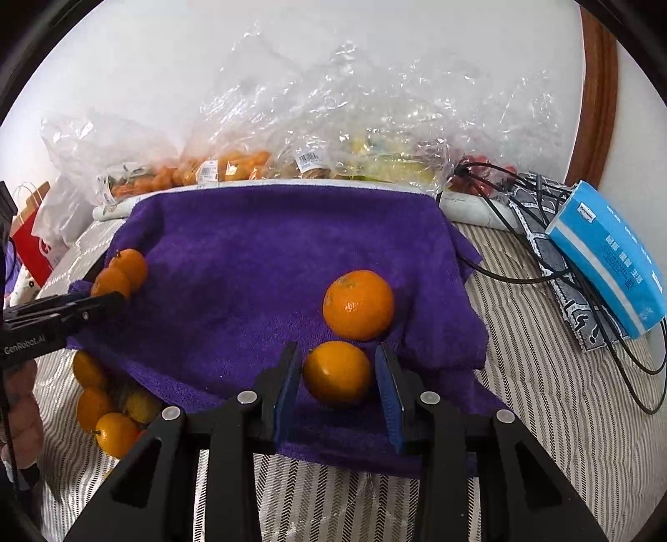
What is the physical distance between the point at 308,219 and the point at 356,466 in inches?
8.16

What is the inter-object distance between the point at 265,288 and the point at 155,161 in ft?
1.290

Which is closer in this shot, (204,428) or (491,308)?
(204,428)

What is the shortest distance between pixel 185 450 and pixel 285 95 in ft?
1.255

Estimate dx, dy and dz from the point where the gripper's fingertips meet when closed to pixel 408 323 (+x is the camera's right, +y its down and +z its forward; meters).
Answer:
(0.043, -0.011, 0.028)

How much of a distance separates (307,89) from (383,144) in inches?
5.79

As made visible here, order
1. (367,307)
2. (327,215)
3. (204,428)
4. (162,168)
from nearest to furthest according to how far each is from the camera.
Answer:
(204,428)
(367,307)
(327,215)
(162,168)

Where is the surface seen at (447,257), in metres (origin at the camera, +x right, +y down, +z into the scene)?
(0.072, -0.017, 0.158)

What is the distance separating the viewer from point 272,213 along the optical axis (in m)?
0.245

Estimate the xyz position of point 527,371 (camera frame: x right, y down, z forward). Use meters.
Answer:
(0.130, 0.060, 0.133)

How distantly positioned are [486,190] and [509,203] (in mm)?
30

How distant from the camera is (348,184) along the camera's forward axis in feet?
0.776

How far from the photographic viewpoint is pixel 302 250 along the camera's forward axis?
21.5cm

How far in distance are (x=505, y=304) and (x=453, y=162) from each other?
151 millimetres

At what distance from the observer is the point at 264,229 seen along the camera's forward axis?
241 mm

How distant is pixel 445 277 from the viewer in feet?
0.481

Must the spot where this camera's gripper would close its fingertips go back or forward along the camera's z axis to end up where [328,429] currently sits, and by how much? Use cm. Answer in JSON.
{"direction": "back", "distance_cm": 3.8}

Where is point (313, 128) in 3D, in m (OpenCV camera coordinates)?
(-0.032, -0.196, 0.281)

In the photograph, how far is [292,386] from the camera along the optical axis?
0.092 metres

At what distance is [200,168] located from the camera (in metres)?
0.323

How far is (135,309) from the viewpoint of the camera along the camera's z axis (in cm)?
17.5

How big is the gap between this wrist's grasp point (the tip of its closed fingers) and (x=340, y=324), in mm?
18

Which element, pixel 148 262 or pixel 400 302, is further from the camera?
pixel 148 262

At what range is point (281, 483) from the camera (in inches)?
3.97

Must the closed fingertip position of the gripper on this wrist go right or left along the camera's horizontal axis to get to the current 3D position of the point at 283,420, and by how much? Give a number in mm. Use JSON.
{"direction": "left", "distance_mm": 19}

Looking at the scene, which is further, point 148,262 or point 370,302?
point 148,262

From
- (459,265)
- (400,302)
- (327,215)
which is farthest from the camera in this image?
(327,215)
